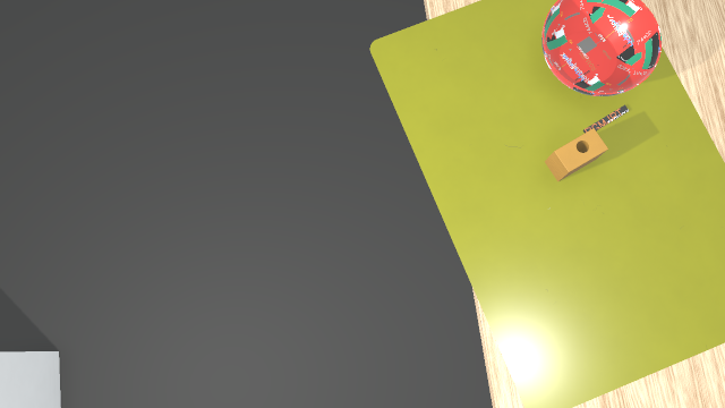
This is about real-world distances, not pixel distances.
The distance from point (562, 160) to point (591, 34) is 22 cm.
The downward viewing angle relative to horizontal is 78 deg.
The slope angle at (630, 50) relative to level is 46 deg.
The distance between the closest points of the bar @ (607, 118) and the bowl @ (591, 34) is 3 cm.
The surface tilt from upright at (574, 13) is 39 deg.
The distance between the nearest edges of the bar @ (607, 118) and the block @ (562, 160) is 1 cm.
